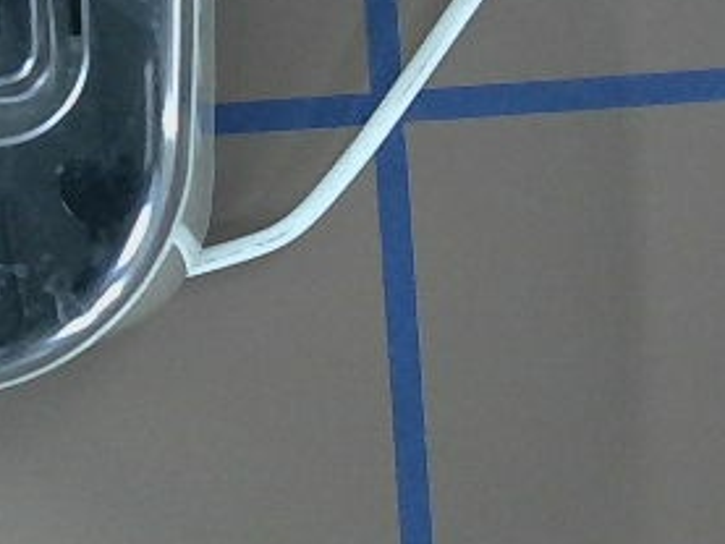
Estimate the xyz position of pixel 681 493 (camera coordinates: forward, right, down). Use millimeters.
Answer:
(390, 99, 69)

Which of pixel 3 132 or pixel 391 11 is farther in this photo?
pixel 391 11

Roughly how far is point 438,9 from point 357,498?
0.509 feet

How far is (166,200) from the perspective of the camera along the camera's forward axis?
201 mm

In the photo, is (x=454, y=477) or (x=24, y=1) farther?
(x=454, y=477)

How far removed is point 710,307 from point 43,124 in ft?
0.835

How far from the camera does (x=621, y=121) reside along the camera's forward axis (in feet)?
1.272

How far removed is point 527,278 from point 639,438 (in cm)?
6.1

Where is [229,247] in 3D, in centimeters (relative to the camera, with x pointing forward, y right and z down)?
(37.2, -4.1, -0.8)

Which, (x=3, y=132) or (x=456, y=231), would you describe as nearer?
(x=3, y=132)

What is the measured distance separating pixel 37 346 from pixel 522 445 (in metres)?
0.218

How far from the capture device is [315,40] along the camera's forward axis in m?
0.380

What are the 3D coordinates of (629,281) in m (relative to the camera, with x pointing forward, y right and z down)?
(0.388, 0.083, 0.003)

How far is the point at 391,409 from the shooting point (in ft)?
1.253

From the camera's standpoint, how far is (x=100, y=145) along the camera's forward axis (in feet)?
0.646

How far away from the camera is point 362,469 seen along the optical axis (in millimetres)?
381

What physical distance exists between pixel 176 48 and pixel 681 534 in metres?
0.260

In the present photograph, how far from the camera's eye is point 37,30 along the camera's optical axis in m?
0.196

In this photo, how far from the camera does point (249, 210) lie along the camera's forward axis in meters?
0.378

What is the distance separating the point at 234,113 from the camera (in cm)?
37.8

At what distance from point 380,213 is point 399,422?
0.066 metres
